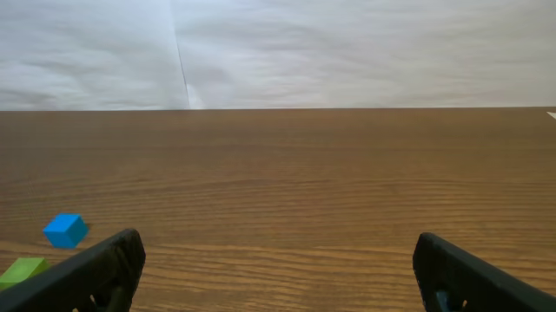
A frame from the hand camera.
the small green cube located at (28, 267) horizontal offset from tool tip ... 24 cm left
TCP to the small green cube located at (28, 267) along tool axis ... 11 cm
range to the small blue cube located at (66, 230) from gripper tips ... 32 cm
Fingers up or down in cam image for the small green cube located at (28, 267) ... down
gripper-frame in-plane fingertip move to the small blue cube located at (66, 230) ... 23 cm left, 14 cm down
